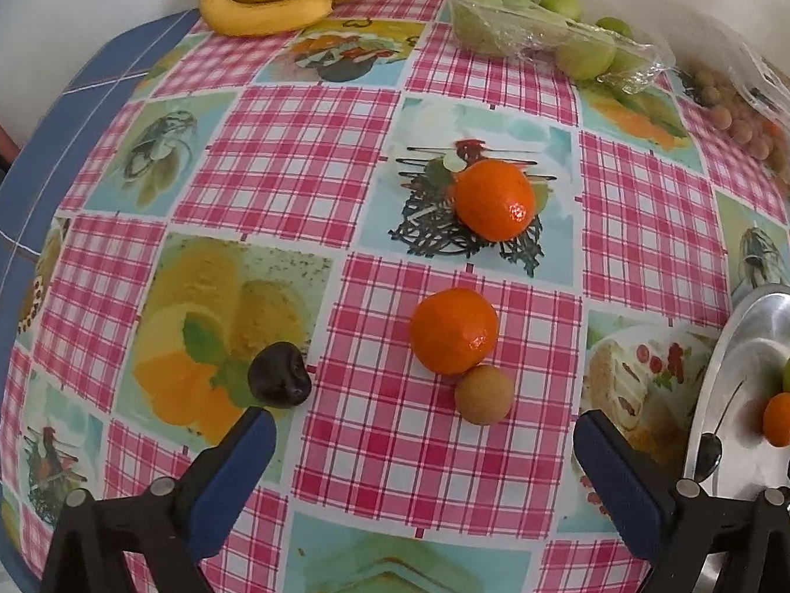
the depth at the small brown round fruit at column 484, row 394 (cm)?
14 cm
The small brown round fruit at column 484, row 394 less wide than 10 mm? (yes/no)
no
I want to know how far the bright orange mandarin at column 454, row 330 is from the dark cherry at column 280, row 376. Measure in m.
0.07 m
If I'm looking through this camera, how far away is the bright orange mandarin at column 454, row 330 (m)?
0.13 m
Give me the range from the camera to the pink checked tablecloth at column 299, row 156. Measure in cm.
20 cm
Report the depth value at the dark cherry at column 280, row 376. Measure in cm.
14 cm
